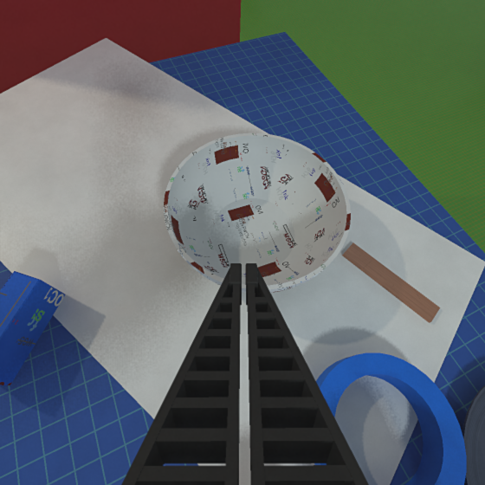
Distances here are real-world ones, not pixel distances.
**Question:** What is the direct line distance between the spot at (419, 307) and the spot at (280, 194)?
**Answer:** around 17cm

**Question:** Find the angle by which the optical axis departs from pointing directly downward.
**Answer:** around 27 degrees

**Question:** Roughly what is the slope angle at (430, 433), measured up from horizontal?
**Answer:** around 90 degrees

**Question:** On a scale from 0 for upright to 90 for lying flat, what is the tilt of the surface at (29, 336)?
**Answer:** around 0 degrees

